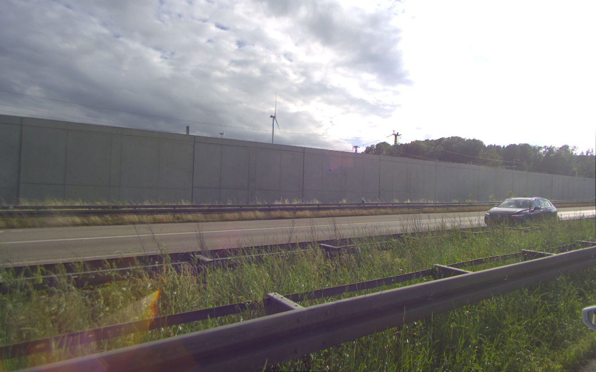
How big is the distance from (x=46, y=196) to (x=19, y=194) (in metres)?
4.51

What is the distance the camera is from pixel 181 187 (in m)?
23.1

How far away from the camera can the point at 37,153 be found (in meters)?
18.7

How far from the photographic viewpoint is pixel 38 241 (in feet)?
29.5

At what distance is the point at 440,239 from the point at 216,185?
21.6 meters

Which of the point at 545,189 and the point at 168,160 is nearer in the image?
the point at 168,160

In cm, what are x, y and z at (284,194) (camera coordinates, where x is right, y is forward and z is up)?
(-146, 2772, -57)

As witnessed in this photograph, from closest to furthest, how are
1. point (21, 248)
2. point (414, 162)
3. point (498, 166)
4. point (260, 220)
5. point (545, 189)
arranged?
point (21, 248)
point (260, 220)
point (414, 162)
point (498, 166)
point (545, 189)

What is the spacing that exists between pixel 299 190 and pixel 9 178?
20.1 meters

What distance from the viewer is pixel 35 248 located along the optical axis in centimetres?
793

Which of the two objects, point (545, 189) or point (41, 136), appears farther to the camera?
point (545, 189)

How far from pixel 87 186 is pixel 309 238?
17.3m

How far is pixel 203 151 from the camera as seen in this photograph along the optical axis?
23.9 metres

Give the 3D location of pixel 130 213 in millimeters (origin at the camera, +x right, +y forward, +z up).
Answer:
(-8857, 15927, -1257)

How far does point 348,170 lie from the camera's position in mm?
31723

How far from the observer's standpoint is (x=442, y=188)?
40.2 metres

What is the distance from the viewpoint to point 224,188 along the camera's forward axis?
81.4 ft

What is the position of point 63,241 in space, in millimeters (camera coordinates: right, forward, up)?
(-7080, 9142, -1521)

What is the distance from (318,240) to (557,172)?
232ft

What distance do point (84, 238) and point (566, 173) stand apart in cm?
8033

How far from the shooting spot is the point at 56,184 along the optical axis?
19.2 m

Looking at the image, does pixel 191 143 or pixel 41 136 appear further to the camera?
pixel 191 143

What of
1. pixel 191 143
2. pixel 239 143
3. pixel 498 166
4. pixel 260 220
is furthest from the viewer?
pixel 498 166
